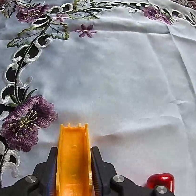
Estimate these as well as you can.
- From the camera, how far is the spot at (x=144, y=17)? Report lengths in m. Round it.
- ~0.22m
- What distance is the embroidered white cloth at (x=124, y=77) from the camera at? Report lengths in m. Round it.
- ~0.16m
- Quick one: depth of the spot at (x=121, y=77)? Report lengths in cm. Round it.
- ~16cm
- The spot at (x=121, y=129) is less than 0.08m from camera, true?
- No
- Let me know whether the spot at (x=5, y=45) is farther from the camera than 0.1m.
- Yes
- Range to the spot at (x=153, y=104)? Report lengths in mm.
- ~148mm
